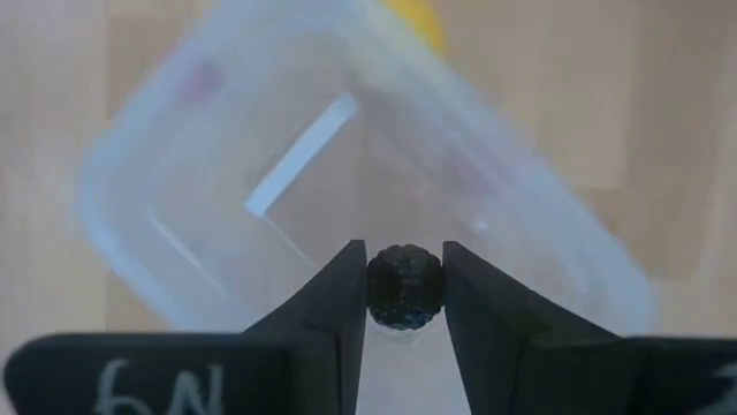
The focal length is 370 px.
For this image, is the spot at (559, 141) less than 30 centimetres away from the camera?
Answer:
yes
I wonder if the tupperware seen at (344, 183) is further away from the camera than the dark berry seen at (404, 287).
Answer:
yes
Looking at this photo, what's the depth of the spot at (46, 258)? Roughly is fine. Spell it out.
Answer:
twenty-one centimetres
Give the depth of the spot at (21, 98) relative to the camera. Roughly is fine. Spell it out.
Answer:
twenty centimetres
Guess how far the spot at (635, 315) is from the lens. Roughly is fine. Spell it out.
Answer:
twenty centimetres
